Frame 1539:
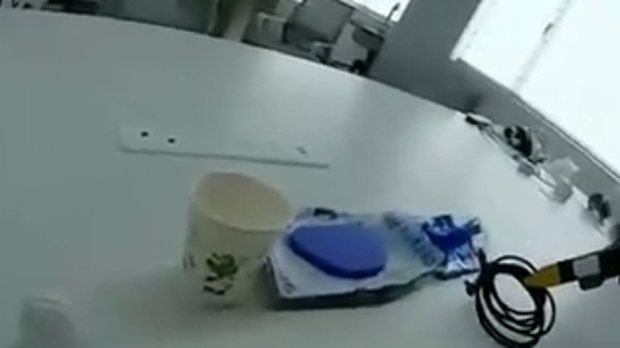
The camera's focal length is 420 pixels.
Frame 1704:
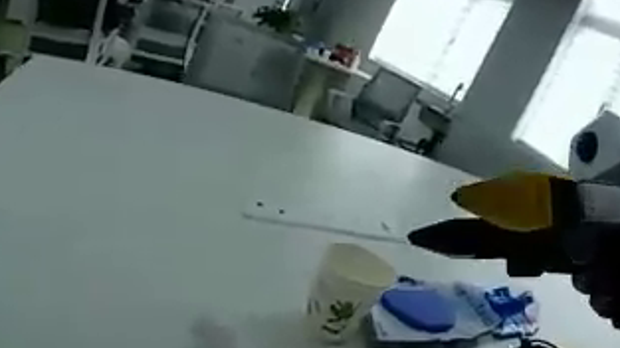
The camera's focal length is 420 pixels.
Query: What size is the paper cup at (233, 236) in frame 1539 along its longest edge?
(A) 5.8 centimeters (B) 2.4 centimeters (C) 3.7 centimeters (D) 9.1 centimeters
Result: D
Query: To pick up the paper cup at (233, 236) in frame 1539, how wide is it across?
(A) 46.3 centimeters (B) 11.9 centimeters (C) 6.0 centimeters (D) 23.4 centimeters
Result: C
